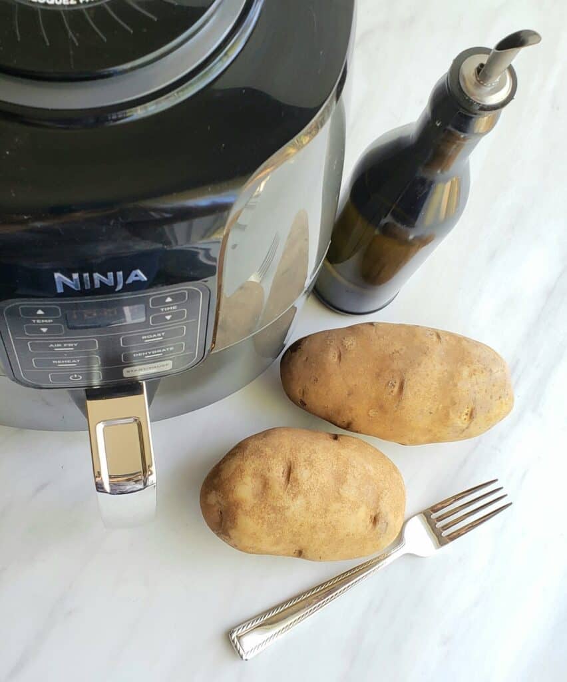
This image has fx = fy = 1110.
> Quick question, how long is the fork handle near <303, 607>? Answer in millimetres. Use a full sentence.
Judging from the image, the fork handle near <303, 607> is about 114 mm long.
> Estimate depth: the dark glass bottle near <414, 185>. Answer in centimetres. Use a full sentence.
The distance between the lens and the dark glass bottle near <414, 185> is 60.2 cm.
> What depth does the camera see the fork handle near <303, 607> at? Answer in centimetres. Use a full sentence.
The fork handle near <303, 607> appears at a camera distance of 64.3 cm.
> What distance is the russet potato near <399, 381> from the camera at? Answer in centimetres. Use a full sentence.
Relative to the camera, the russet potato near <399, 381> sits at a depth of 64.4 cm.
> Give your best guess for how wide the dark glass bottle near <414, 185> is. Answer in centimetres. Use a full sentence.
The dark glass bottle near <414, 185> measures 6.3 cm across.
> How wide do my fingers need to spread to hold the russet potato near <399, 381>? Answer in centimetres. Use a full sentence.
The physical width of the russet potato near <399, 381> comes out to 6.8 cm.
